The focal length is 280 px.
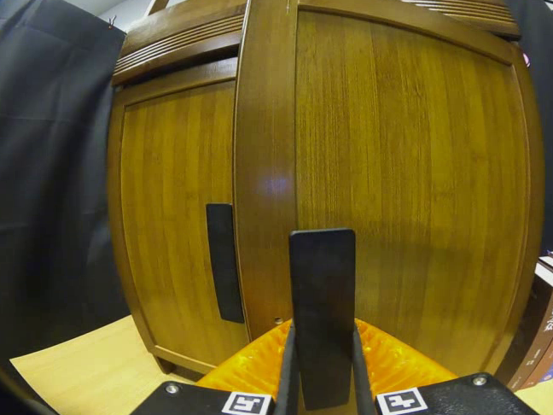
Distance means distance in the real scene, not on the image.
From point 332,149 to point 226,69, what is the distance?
23.1 cm

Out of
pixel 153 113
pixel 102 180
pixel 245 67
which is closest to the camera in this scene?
pixel 245 67

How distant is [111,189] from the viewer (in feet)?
1.213

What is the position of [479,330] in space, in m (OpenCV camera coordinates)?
(0.184, 0.139, 0.181)

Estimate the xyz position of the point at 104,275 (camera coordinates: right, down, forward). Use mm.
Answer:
(-733, 327, 956)

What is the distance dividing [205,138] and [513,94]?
0.338 metres

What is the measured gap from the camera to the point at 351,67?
0.150 m

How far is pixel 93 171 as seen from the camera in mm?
879

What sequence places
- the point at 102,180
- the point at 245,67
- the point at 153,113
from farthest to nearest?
the point at 102,180, the point at 153,113, the point at 245,67

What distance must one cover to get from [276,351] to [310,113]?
14.6cm

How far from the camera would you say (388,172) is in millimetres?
159

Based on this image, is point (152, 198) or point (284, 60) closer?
point (284, 60)

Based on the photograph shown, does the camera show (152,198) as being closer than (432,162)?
No

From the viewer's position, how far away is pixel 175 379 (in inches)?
17.66

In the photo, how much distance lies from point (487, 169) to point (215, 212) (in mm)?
251

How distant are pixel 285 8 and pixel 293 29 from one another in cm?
2.2

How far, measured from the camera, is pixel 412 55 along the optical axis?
0.149 meters

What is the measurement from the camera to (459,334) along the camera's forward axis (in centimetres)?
17.9

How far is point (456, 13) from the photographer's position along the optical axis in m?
0.173

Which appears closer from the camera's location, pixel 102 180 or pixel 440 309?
pixel 440 309

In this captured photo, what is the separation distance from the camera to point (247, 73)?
0.145 meters

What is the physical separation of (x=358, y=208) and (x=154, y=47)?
40.0cm

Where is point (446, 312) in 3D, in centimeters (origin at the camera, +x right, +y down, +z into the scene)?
(13.3, 10.1, 17.5)
